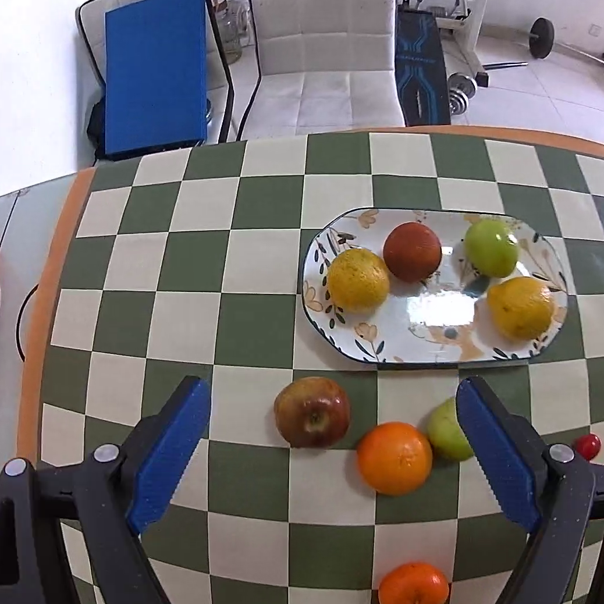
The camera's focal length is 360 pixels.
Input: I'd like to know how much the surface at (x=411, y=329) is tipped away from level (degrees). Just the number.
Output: 6
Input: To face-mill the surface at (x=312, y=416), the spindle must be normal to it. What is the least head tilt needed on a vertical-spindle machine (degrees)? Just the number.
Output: 9
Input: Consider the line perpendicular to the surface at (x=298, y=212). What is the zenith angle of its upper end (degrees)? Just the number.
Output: 0
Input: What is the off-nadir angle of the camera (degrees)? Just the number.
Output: 19
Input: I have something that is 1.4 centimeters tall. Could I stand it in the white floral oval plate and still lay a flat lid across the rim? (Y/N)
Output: Y.
